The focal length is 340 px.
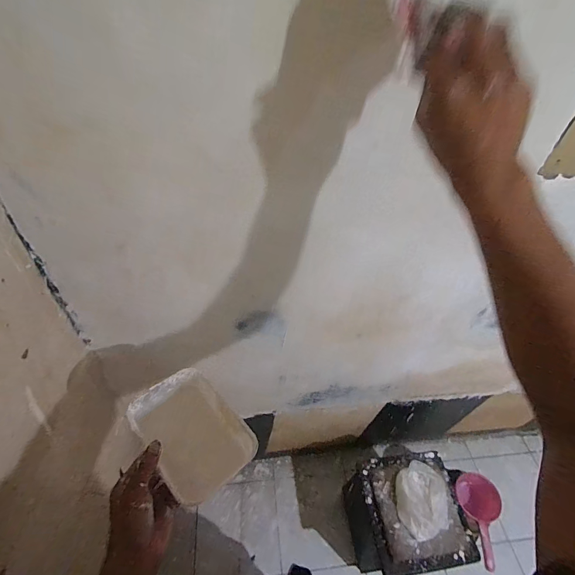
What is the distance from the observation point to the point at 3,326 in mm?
424

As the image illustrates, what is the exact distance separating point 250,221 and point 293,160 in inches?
4.22

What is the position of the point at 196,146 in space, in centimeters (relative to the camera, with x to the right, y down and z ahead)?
(-11.1, -17.2, 41.1)

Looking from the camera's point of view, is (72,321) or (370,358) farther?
(370,358)

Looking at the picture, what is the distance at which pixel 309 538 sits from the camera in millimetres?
1193

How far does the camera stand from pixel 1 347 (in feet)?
1.37

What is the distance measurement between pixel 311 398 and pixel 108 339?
0.58 m

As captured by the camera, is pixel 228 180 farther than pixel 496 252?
Yes

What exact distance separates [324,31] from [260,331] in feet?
1.66

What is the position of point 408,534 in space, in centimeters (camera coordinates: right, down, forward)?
(33.3, 68.1, 92.7)

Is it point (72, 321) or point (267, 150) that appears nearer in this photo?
point (267, 150)

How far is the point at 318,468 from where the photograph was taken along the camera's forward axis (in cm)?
134.9

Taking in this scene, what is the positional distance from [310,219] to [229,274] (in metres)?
0.16

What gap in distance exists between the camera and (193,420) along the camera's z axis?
0.49m

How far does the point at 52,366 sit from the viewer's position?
53.2 centimetres

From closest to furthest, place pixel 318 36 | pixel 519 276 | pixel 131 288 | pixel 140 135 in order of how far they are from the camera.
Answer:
1. pixel 519 276
2. pixel 318 36
3. pixel 140 135
4. pixel 131 288

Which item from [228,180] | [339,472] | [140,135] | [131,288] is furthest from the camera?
[339,472]

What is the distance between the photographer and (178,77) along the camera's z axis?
14.27 inches

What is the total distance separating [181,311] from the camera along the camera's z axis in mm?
622

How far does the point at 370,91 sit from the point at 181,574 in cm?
143.8

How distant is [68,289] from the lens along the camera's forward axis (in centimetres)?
55.5

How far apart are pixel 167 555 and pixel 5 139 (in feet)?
4.23

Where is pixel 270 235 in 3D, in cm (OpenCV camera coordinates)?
(-2.6, -7.9, 50.8)
